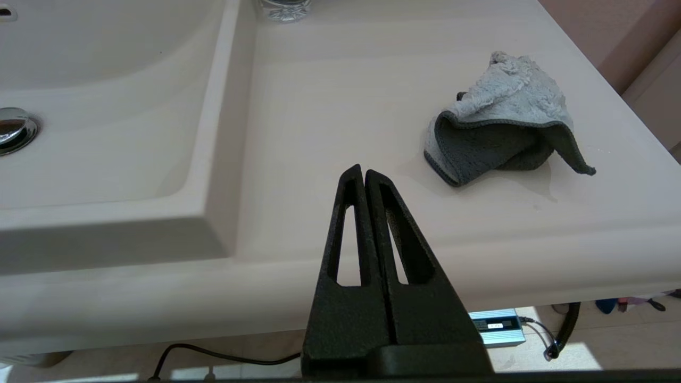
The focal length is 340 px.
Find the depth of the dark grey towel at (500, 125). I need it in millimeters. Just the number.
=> 258
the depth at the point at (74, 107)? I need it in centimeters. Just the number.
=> 40.8
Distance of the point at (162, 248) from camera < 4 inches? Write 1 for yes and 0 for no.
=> 0
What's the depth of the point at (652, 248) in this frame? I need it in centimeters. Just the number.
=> 25.2
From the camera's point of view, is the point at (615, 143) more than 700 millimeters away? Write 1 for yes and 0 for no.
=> 0
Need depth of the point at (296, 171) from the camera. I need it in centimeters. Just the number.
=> 28.2
